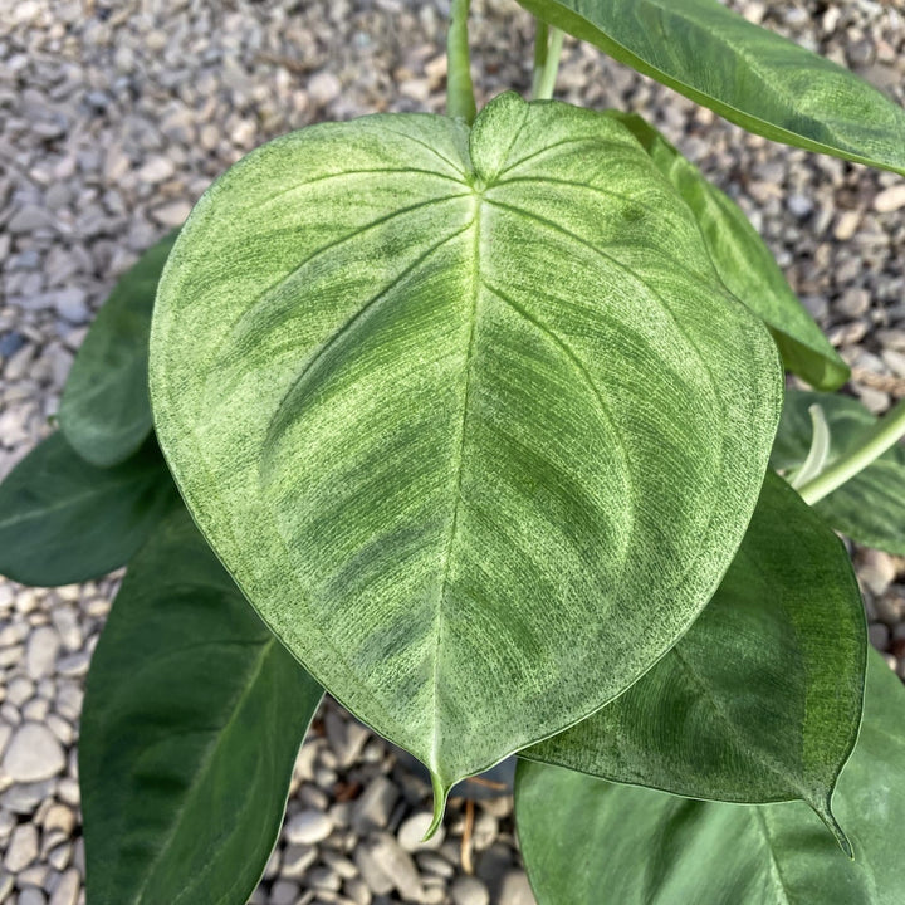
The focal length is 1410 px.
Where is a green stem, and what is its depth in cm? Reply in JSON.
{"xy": [539, 54], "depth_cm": 37.9}
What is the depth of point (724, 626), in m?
0.316
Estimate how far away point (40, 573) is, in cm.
41.0
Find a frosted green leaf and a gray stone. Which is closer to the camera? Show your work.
Frosted green leaf: at (463, 416), depth ≈ 26.5 cm
Gray stone: at (397, 867), depth ≈ 47.6 cm
Comparison: 26.5 < 47.6
Closer: frosted green leaf
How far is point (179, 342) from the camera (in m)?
0.268
